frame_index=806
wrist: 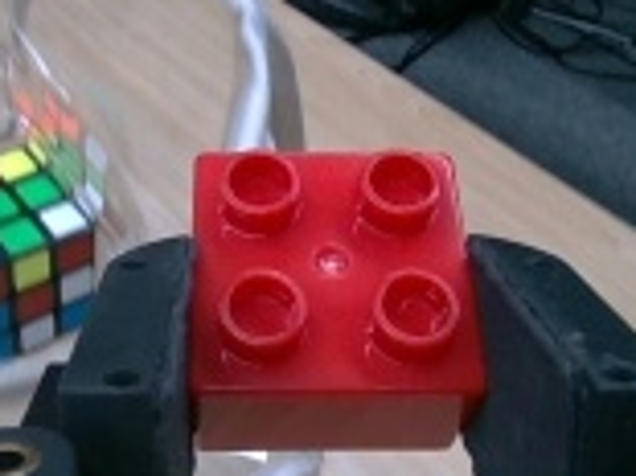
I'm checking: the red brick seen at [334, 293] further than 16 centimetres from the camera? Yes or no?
No
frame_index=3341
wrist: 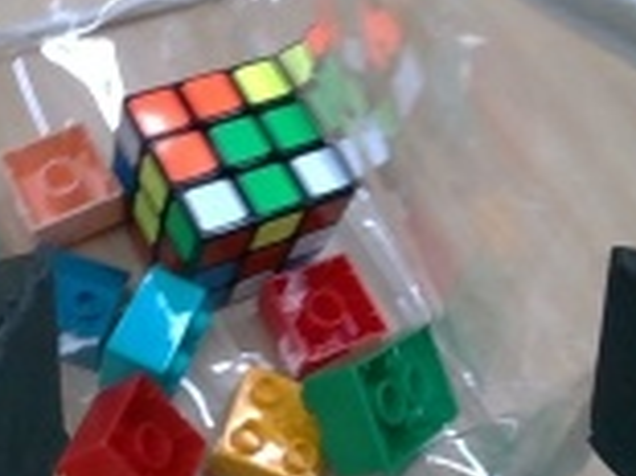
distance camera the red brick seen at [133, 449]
Close to 24.0 centimetres.
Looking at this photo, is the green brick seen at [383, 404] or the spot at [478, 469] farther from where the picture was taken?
The spot at [478, 469] is the farther one.
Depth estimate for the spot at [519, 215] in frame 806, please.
Somewhere near 47.3 centimetres.
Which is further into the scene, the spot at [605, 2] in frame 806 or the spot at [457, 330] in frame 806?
Looks like the spot at [605, 2] in frame 806.
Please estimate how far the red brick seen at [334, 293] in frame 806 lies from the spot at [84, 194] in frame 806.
Around 26.3 centimetres.
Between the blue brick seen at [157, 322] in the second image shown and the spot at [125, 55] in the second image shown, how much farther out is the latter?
Roughly 8.8 centimetres farther from the camera.
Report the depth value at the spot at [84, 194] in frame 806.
Approximately 34.4 centimetres.
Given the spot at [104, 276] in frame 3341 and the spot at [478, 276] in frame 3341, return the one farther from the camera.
I'd go with the spot at [478, 276] in frame 3341.
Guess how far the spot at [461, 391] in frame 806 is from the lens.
The spot at [461, 391] in frame 806 sits about 9.3 centimetres away.
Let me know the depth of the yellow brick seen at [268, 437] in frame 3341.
It's roughly 26.8 centimetres from the lens.
